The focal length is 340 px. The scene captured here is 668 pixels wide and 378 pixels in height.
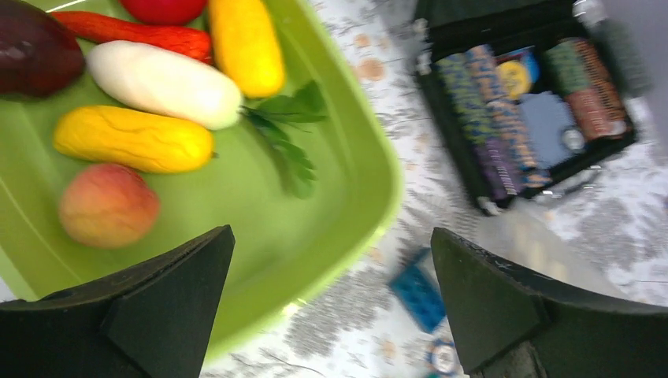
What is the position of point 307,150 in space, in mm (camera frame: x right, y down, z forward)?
(-29, -43, 351)

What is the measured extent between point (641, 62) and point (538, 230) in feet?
1.305

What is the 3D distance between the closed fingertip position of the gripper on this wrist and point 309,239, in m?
0.187

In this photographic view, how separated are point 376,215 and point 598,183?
0.393 meters

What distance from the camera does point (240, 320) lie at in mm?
249

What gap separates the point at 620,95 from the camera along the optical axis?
0.472 m

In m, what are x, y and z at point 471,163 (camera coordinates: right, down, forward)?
(0.154, -0.033, 0.383)

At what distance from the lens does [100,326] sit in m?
0.067

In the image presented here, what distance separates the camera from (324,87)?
1.040ft

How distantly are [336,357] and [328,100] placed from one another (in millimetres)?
248

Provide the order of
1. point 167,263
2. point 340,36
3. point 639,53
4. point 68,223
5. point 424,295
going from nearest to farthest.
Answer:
point 167,263
point 68,223
point 424,295
point 340,36
point 639,53

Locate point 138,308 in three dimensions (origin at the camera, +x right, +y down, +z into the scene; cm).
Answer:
(-4.7, 2.7, 8.0)

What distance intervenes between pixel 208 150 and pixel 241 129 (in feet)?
0.199

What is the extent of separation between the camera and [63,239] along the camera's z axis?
0.852 ft

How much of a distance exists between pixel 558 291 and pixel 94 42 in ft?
1.272

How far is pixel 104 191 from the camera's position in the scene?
239 mm

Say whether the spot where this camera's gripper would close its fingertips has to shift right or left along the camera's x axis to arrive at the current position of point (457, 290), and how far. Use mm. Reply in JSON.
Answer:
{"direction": "right", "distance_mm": 45}

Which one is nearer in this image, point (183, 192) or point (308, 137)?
point (183, 192)

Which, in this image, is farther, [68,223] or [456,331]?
[68,223]

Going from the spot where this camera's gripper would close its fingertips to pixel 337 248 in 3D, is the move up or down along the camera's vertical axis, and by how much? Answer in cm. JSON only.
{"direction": "down", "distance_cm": 2.9}

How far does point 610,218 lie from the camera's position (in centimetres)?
47.6

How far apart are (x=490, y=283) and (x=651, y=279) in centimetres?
56.8

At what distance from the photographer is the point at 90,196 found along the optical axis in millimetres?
237

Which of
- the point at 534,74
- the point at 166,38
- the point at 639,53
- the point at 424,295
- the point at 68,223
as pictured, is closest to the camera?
the point at 68,223

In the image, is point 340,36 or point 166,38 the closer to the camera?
point 166,38

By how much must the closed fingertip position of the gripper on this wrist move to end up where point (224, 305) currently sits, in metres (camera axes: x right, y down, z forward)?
(-0.092, 0.077, 0.137)

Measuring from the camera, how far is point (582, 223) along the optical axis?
1.505ft
